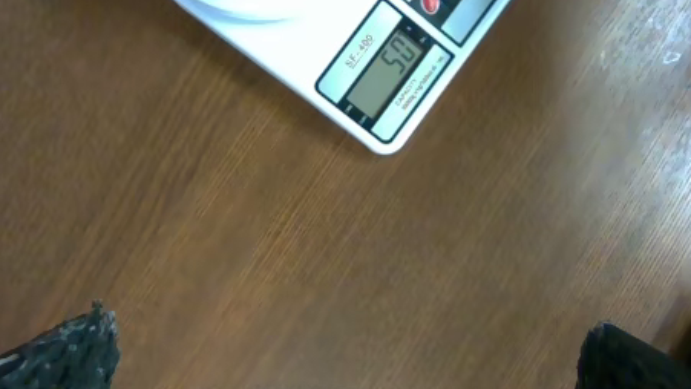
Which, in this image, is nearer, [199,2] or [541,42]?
[199,2]

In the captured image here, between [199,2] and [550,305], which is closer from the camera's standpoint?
[199,2]

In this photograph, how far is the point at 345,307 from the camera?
305 mm

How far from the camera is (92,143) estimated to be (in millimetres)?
300

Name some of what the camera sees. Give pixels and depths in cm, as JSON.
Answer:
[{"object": "scale", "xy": [402, 40], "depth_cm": 28.7}]

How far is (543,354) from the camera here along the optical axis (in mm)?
310

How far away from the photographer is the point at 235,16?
0.27 meters

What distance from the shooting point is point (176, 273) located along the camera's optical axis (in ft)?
0.99

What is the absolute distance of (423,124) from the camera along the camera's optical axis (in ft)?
1.00

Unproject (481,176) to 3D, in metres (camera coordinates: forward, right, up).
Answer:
(0.308, 0.085, 0.011)

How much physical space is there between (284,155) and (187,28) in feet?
0.32

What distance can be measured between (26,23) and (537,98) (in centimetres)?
31.7

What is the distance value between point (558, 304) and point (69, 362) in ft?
0.96

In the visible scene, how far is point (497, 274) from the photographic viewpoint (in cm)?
30.9

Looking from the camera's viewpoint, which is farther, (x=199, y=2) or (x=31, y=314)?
(x=31, y=314)

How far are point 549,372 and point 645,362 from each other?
258mm

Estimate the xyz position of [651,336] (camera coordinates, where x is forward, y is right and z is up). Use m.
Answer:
(0.313, 0.194, -0.090)

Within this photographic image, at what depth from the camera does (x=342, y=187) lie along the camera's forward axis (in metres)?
0.30
